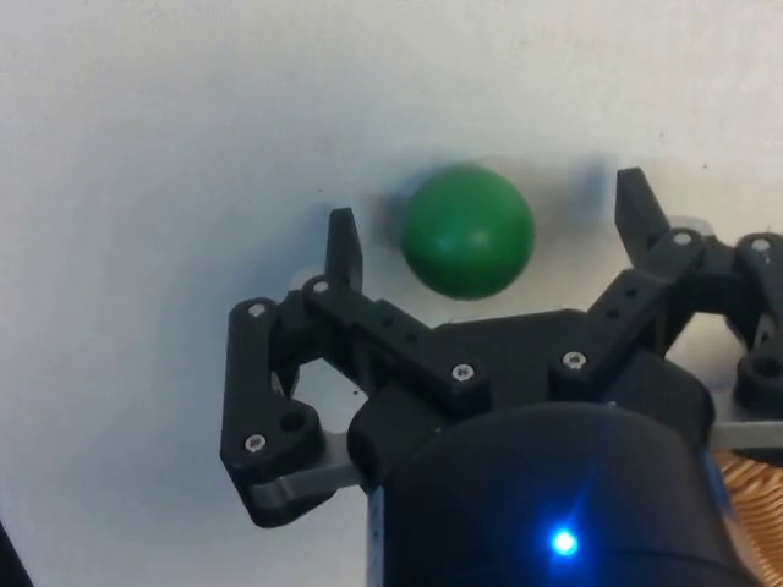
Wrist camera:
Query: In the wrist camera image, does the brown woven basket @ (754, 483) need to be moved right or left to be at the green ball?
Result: left
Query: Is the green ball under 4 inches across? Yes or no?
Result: yes
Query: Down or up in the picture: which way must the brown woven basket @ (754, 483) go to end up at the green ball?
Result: up
